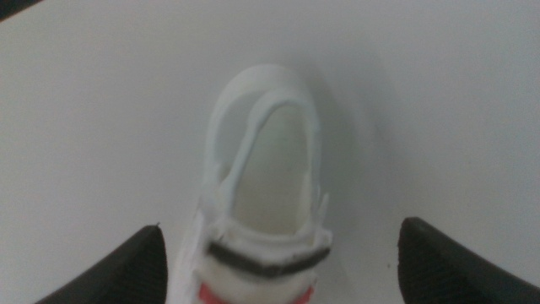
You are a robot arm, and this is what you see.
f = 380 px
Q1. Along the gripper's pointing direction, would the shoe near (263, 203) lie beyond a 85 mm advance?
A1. nope

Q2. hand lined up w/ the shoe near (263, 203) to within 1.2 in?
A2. yep

